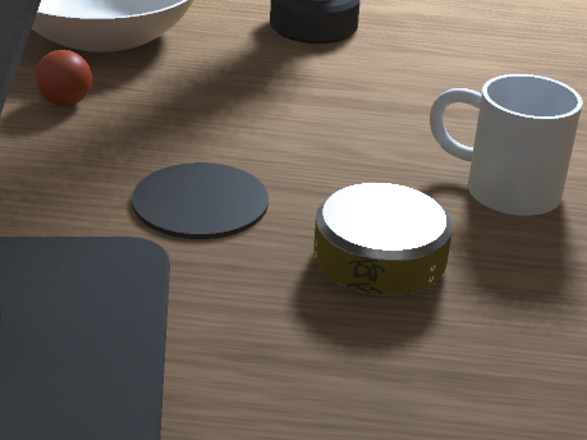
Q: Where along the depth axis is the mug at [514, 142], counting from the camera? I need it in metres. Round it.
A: 0.69
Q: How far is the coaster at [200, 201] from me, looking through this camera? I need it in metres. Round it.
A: 0.71
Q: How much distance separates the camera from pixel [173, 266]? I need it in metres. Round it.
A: 0.65
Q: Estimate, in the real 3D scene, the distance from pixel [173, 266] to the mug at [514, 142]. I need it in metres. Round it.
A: 0.24
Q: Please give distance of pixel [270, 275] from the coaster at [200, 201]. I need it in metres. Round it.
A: 0.09
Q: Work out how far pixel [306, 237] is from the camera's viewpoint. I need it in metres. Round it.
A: 0.69
